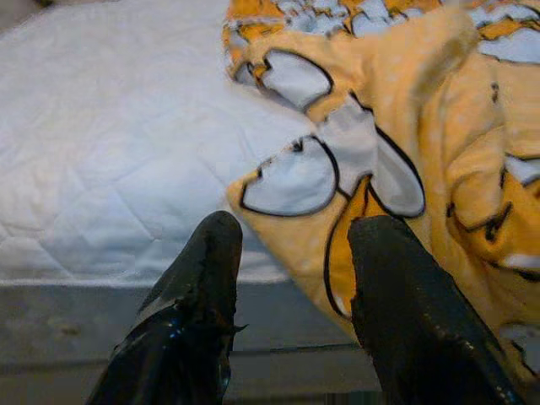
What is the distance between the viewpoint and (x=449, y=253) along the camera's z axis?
341mm

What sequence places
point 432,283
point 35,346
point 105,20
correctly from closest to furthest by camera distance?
point 432,283 → point 35,346 → point 105,20

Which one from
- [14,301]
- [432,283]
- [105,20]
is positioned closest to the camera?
[432,283]

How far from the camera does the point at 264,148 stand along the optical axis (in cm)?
42.6

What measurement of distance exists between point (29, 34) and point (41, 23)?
0.097m

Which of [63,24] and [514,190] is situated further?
[63,24]

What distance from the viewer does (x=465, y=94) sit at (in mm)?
343

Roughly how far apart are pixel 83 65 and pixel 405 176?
0.715 m

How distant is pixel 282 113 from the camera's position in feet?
1.559

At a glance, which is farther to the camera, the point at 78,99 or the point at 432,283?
the point at 78,99

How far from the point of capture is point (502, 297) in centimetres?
35.8

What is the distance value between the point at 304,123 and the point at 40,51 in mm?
754

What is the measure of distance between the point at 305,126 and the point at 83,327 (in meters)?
0.426

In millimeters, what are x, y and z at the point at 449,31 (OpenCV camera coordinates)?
(198, -183, 370)

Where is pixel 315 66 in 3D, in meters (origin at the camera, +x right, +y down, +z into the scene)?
(0.063, -0.178, 0.458)

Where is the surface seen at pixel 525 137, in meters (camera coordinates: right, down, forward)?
(0.283, -0.067, 0.374)

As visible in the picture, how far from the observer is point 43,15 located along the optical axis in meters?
1.084

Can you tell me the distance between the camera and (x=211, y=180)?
411 mm

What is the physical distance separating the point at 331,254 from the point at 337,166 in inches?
3.77

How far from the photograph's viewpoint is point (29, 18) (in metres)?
1.069

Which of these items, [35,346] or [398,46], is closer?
[398,46]

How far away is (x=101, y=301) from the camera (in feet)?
1.439

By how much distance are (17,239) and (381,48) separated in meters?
0.480
